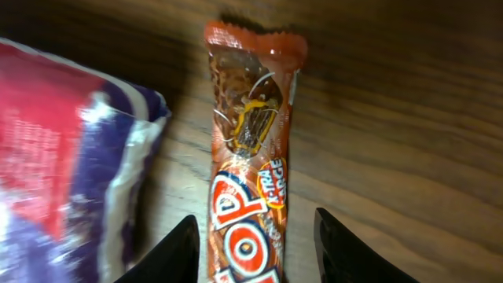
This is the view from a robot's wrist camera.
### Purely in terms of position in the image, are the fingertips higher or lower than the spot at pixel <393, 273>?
Higher.

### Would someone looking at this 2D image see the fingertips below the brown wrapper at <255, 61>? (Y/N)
Y.

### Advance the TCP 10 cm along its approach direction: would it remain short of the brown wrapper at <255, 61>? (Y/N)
N.

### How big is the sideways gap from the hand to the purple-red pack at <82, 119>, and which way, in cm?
Left 6.1 cm.

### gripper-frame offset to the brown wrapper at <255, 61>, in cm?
Right 0.3 cm, up 5.5 cm, forward 5.5 cm.

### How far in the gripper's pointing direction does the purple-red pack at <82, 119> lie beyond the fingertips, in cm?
1.5 cm.

